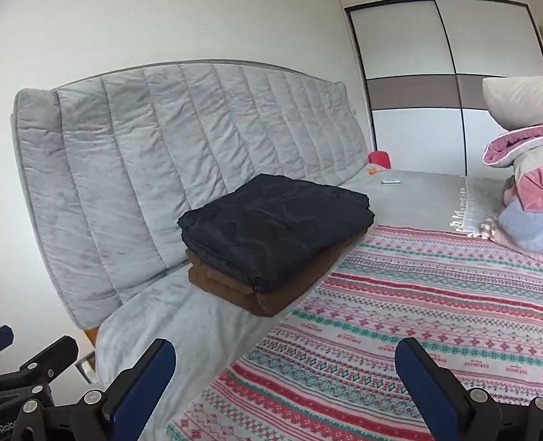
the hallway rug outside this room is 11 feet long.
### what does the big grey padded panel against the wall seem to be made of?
quilted fabric with padding

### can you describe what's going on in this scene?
it looks like a bedroom seen from a robot gripper, with a bed against a pale wall. a folded black item sits on top of a brown one on the bed, next to a striped patterned cover. there's a wardrobe with light panels at the back and a pile of soft things on the right.

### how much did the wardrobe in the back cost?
can't tell from a photo

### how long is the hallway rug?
11 feet

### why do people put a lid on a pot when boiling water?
it traps the heat so the water boils faster.

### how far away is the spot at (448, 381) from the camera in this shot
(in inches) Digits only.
2.5

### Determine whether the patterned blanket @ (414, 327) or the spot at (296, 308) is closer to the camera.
patterned blanket @ (414, 327)

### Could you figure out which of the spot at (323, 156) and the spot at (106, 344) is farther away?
spot at (323, 156)

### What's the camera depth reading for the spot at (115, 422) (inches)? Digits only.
2.1

